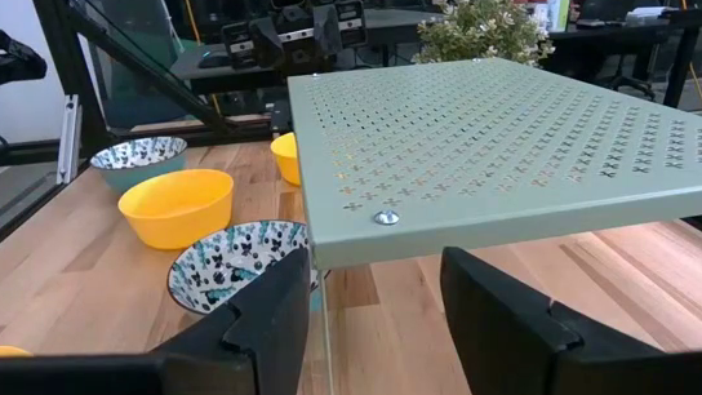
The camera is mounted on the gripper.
From where the camera stands, is the spot at pixel <36, 65> or the spot at pixel <4, 291> closer? The spot at pixel <4, 291>.
Need the closer of the spot at pixel <183, 131> and the spot at pixel <276, 174> to the camera. The spot at pixel <276, 174>.
does the spot at pixel <412, 36> sit closer to the lens than the spot at pixel <289, 25> does No.
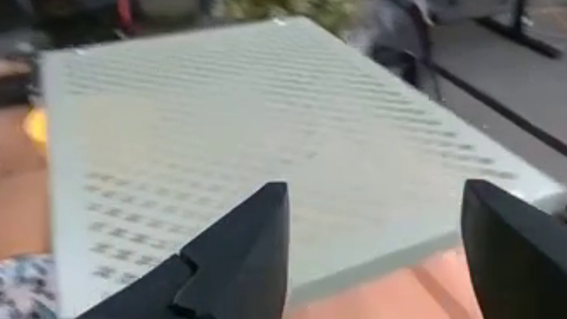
From where the camera stands, is the spot at pixel <128, 9> or the spot at pixel <388, 207> closer? The spot at pixel <388, 207>.
Need the closer of the spot at pixel <202, 168> and the spot at pixel <180, 263> to the camera. The spot at pixel <180, 263>.
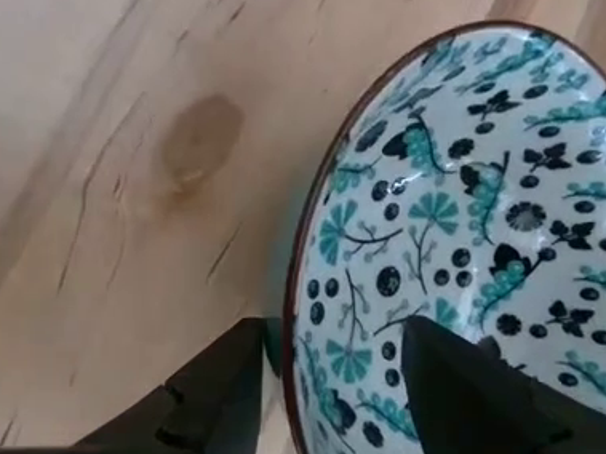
From where the camera stands, is the spot at pixel <573, 21> or the spot at pixel <67, 438> closer? The spot at pixel <67, 438>.
Need the closer of the spot at pixel <398, 302> and the spot at pixel <570, 64> to the camera. The spot at pixel <570, 64>.
